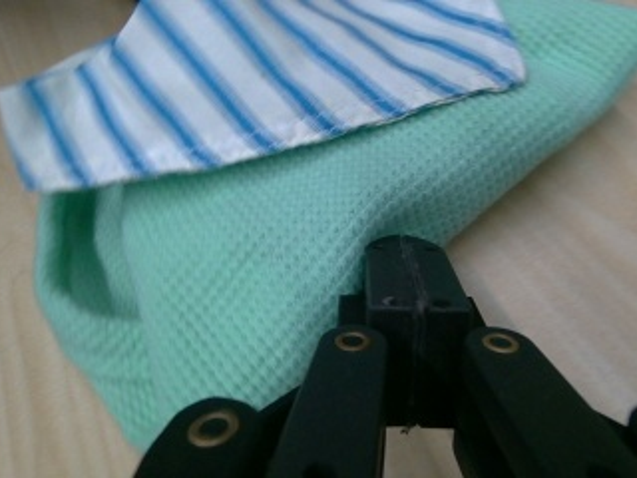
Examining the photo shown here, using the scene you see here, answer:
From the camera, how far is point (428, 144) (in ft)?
0.292

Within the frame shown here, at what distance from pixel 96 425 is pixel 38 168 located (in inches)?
2.72

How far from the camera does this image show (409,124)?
93mm

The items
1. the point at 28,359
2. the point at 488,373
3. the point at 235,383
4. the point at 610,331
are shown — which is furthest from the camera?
the point at 28,359

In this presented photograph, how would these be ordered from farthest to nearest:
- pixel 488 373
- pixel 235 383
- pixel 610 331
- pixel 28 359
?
pixel 28 359 → pixel 610 331 → pixel 235 383 → pixel 488 373

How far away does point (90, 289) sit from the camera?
0.374ft

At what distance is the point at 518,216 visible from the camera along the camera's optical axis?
4.72 inches

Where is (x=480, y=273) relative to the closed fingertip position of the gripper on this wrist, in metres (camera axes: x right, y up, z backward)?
(0.026, -0.003, -0.005)

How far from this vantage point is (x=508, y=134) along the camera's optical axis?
0.292ft

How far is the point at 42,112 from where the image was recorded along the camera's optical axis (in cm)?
11.6

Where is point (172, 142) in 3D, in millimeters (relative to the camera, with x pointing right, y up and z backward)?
(-30, 20, -92)

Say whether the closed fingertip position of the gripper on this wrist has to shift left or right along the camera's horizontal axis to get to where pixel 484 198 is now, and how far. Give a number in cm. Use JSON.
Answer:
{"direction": "right", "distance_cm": 1.8}

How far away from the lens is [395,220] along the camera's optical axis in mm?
89

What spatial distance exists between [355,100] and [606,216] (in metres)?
0.079

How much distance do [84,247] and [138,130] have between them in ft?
0.150

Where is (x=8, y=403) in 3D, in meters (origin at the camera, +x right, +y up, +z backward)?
(-0.087, -0.047, -0.131)

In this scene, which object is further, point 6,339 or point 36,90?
point 6,339

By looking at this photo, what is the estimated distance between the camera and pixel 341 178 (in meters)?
0.090

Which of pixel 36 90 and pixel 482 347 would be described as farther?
pixel 36 90

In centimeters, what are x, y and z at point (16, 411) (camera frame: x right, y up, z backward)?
(-8.4, -4.8, -12.9)

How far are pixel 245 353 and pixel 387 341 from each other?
0.087ft

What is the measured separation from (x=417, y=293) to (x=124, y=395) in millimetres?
68

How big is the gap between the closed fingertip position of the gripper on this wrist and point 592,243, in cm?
5.6

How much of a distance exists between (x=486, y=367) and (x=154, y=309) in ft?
0.213

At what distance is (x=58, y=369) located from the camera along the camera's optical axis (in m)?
0.131

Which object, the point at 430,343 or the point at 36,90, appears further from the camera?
the point at 36,90

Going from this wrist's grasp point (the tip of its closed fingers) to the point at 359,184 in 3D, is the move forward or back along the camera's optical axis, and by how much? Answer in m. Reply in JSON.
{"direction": "back", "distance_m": 0.023}
